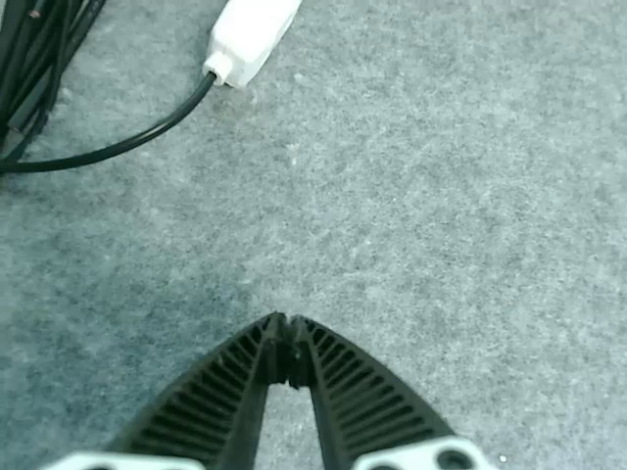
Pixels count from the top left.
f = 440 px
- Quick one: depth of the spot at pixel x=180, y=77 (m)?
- 0.182 metres
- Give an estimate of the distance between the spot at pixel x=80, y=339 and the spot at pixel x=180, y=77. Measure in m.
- 0.107 metres
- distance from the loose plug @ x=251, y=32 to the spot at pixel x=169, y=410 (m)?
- 0.138 metres
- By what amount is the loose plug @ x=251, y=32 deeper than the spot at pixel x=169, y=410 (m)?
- 0.082 metres
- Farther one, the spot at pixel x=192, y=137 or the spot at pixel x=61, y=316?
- The spot at pixel x=192, y=137
